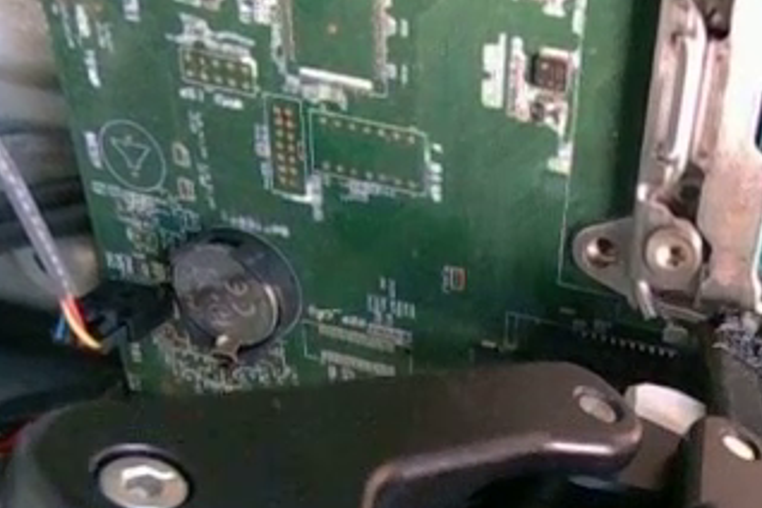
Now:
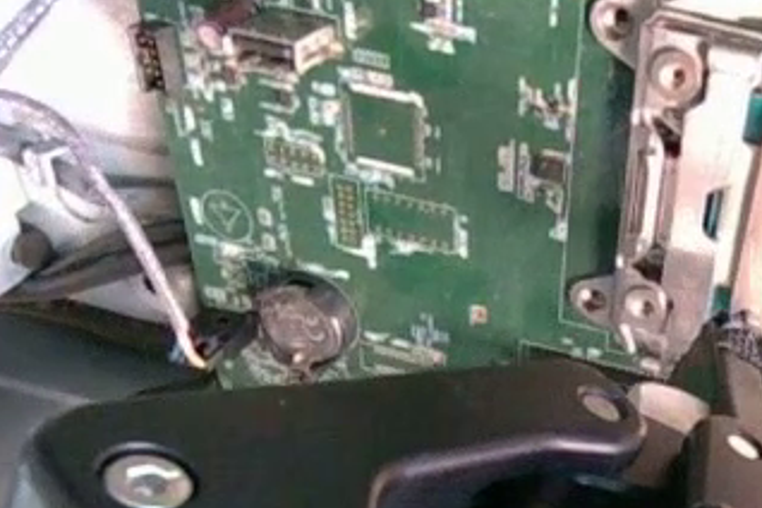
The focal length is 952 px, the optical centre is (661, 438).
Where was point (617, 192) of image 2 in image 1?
[639, 100]
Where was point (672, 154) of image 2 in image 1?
[716, 37]
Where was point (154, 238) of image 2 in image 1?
[44, 199]
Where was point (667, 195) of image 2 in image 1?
[708, 95]
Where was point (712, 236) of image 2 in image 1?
out of view
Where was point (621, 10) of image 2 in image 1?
out of view
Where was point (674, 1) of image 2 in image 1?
out of view
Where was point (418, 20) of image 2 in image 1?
out of view
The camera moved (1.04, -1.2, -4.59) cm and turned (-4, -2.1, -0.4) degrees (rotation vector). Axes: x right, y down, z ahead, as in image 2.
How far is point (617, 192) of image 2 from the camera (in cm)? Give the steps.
In image 1: (639, 100)
Lens distortion: small
With the camera's turn undone = (639, 100) rotated by (4, 2.1, 0.4) degrees = (676, 23)
Shift in y = 23 - 192 = -169 px
Pixels from centre = 23 - 438 = -415 px
Depth = (focal length · move down - pixels from centre · move ahead) / shift = (952 · (-1.2) - (-415) · (-4.59)) / (-169) = (-1142.4 - 1904.85) / (-169) = -3047.25 / (-169) = 18.0 cm
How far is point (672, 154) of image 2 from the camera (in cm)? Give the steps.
In image 1: (716, 37)
Lens distortion: small
With the camera's turn undone = (716, 37) rotated by (4, 2.1, 0.4) degrees = (757, -45)
Shift in y = -45 - 154 = -199 px
Pixels from centre = -45 - 438 = -483 px
Depth = (focal length · move down - pixels from centre · move ahead) / shift = (952 · (-1.2) - (-483) · (-4.59)) / (-199) = (-1142.4 - 2216.97) / (-199) = -3359.37 / (-199) = 16.9 cm
